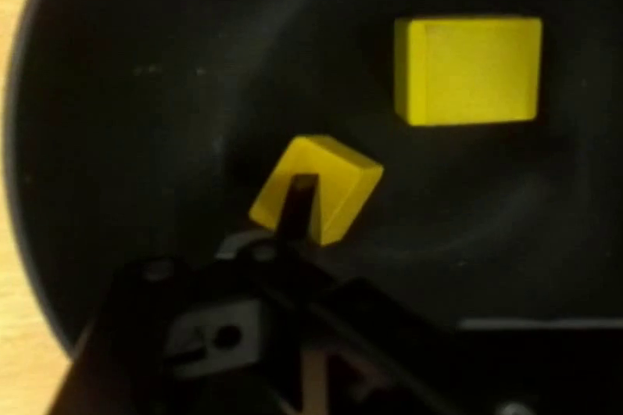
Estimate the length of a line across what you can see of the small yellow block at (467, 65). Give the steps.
Real size ≈ 2.8 cm
Edge pixels: (467, 17), (468, 122)
Size in the image = √((468 - 467)² + (122 - 17)²) = 105 px
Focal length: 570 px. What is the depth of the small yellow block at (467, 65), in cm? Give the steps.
Distance from the camera = focal length × real size / size in the image = 570 × 2.8 / 105 = 15.2 cm
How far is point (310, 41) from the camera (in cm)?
16.3
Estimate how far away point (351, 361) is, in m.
0.085
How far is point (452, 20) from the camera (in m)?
0.146
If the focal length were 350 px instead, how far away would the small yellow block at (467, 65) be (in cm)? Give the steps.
Distance from the camera = focal length × real size / size in the image = 350 × 2.8 / 105 = 9.3 cm
